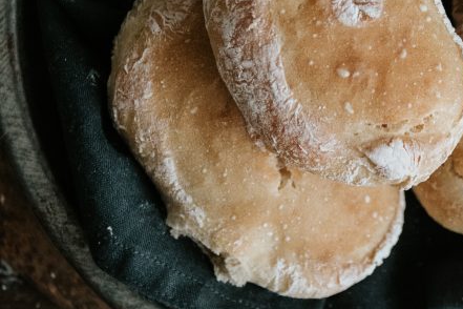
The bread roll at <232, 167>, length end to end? 0.100 metres.
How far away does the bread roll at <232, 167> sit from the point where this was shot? 0.405 metres.
